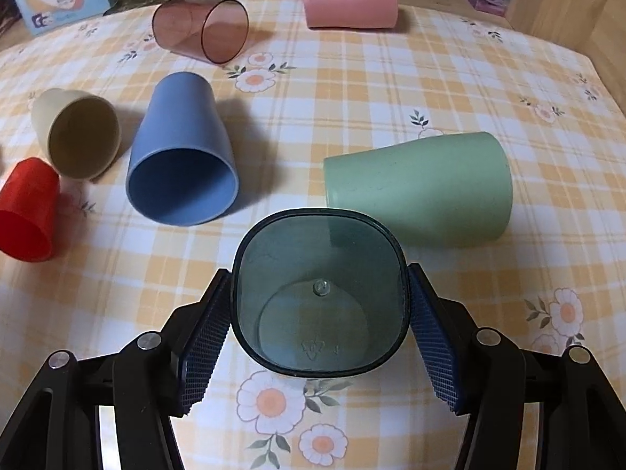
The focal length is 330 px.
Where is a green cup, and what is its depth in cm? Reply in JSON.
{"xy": [438, 190], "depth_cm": 16.5}
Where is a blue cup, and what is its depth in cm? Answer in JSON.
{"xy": [181, 179], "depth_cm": 22.7}
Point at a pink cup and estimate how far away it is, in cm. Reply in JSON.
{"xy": [358, 0], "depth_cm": 31.9}
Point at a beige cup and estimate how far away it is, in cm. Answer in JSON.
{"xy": [77, 125], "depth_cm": 23.5}
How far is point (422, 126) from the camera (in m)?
0.272
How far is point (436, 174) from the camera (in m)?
0.166
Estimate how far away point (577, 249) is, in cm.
20.9
